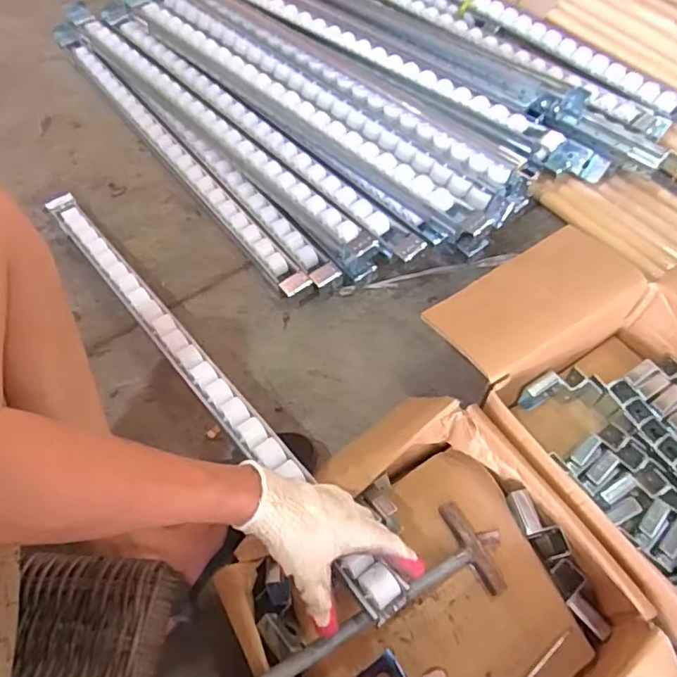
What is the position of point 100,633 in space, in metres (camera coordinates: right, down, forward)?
(-0.197, 0.243, 0.464)

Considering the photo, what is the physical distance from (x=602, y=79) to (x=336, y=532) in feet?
3.392

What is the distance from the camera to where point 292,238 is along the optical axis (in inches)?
35.33

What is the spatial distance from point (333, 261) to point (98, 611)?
0.569 meters

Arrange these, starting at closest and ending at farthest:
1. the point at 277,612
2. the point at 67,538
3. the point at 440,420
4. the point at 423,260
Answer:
1. the point at 67,538
2. the point at 277,612
3. the point at 440,420
4. the point at 423,260

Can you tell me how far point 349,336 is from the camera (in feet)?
2.768

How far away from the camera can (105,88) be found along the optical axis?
1.152 meters

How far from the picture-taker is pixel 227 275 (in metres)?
0.910

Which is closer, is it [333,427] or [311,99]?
[333,427]

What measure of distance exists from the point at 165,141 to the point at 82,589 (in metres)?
0.801

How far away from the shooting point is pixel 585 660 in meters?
0.566

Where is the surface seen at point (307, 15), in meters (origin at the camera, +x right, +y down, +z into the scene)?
(-0.060, -0.615, 1.071)

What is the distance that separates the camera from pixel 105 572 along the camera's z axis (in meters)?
0.483

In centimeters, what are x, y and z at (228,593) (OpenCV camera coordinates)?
(-10.7, 24.8, 54.6)

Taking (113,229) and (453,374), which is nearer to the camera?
(453,374)

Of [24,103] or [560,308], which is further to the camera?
[24,103]

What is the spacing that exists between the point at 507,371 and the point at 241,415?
12.42 inches

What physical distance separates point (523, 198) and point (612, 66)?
430 mm

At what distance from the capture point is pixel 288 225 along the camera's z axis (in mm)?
908

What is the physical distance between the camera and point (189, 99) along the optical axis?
1011 mm

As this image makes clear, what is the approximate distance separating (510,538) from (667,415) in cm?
28.2

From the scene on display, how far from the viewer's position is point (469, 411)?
649 millimetres

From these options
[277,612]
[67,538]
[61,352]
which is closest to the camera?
[67,538]
